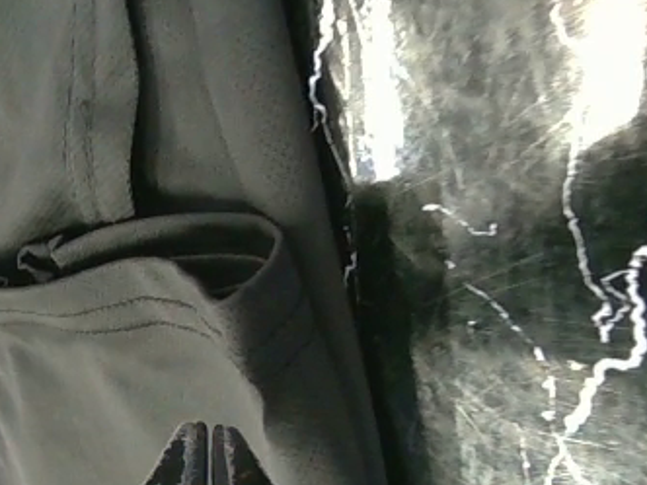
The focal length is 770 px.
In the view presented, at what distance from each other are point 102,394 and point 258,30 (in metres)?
0.132

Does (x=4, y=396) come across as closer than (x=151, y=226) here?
No

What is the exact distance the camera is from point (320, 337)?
0.512 ft

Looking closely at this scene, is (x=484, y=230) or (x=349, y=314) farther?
(x=349, y=314)

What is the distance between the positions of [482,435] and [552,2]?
0.077m

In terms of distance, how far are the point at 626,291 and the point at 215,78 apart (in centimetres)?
7.9

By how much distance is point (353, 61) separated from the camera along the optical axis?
131 millimetres

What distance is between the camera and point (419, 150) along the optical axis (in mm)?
130

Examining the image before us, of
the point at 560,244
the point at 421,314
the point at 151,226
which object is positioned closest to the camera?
the point at 560,244

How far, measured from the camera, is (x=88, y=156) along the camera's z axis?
0.170 metres

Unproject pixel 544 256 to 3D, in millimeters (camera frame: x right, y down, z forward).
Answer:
(33, 2, 123)

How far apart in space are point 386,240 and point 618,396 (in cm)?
4.6

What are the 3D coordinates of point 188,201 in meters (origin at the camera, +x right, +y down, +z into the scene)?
(-0.030, -0.009, 0.169)

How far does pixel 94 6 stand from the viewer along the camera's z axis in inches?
6.08

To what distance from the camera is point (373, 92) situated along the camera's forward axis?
13.1 cm

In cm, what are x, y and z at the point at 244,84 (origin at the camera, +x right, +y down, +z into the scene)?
(-1.4, -2.8, 14.1)

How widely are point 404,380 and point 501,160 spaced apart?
52 mm

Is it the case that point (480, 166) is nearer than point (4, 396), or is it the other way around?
point (480, 166)

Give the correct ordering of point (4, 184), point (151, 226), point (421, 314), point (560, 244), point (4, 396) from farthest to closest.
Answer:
point (4, 396), point (4, 184), point (151, 226), point (421, 314), point (560, 244)

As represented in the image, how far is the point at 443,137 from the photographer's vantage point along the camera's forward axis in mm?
126

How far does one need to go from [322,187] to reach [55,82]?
0.069m

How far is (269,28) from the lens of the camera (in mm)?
134

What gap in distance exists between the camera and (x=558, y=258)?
0.122m
